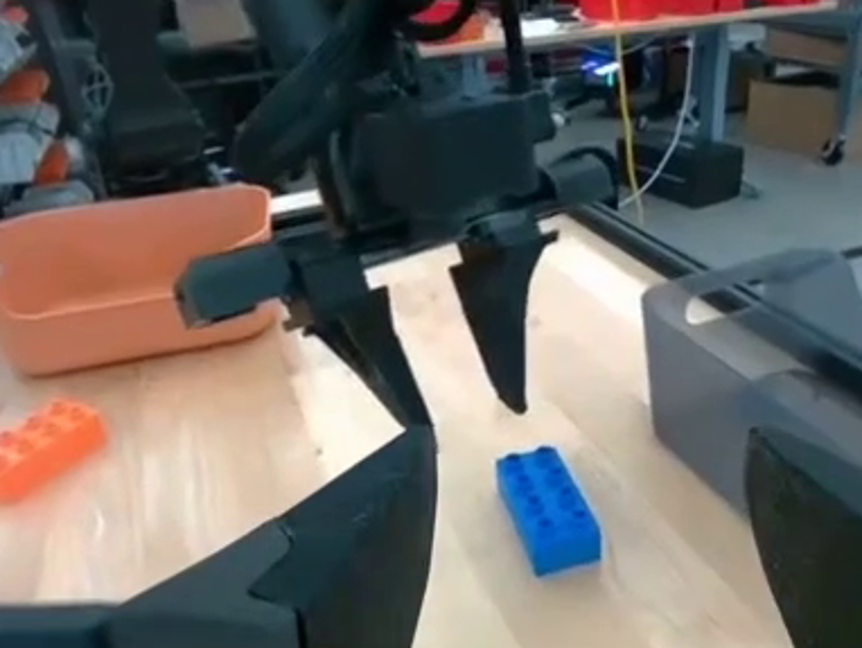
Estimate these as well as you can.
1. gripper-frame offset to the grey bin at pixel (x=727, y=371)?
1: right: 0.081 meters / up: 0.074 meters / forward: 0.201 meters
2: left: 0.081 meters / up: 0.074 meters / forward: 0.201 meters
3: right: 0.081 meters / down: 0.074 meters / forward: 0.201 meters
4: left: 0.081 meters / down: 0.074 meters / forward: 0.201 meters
3
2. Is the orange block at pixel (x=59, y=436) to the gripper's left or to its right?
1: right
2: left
2
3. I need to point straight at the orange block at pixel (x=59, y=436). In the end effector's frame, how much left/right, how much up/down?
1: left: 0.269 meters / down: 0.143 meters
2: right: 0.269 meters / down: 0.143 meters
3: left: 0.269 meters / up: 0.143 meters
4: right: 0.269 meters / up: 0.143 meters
1
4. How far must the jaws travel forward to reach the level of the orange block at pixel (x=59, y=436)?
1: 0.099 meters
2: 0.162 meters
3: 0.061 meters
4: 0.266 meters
4
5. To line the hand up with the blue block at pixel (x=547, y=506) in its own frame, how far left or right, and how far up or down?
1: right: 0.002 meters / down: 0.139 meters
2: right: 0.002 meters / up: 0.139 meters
1
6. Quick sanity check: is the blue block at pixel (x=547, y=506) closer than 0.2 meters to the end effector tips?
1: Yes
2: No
2
